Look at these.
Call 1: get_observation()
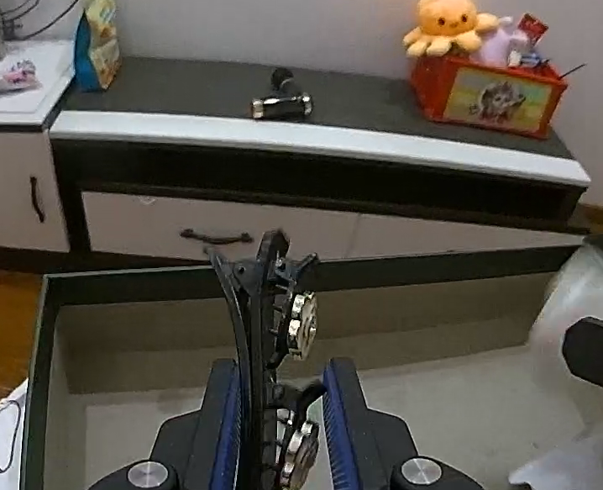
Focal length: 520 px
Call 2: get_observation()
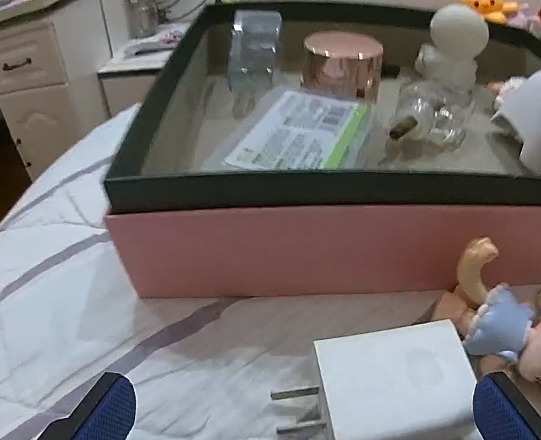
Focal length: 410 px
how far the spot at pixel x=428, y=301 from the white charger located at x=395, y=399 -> 5.8 cm.
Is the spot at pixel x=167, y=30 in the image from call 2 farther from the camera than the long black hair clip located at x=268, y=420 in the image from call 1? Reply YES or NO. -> YES.
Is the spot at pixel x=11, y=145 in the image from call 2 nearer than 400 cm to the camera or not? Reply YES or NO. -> YES.
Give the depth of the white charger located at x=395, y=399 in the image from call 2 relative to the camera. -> 10.7 cm.
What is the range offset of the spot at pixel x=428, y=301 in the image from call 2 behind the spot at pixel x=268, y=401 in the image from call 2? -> 2.7 cm.
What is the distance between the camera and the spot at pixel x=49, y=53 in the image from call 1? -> 104.1 cm.
